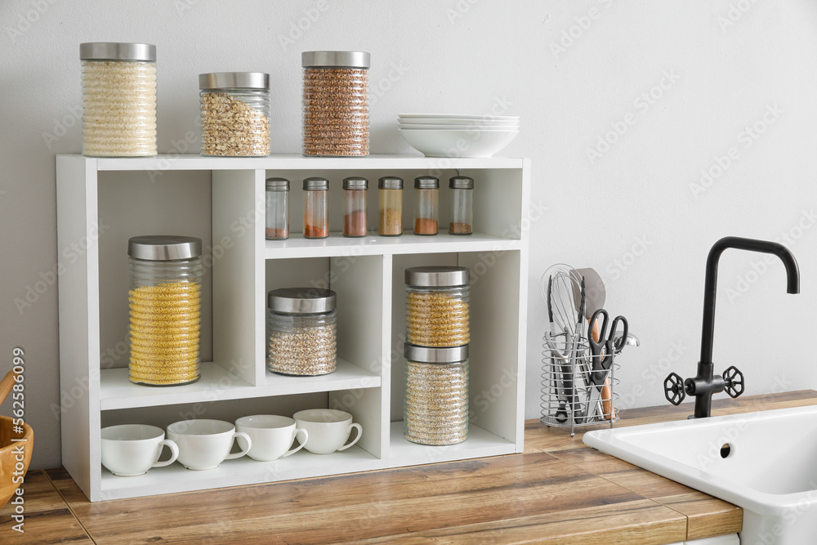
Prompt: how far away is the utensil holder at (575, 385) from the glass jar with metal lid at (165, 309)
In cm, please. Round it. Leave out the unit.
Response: 67

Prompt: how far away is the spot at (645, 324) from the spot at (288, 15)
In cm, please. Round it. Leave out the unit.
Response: 81

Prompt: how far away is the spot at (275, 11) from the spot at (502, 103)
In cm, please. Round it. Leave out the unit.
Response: 39

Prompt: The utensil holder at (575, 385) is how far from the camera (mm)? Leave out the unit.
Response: 2079

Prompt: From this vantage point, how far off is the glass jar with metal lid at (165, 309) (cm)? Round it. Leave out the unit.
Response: 177

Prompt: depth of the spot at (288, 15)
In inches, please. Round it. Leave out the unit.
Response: 75

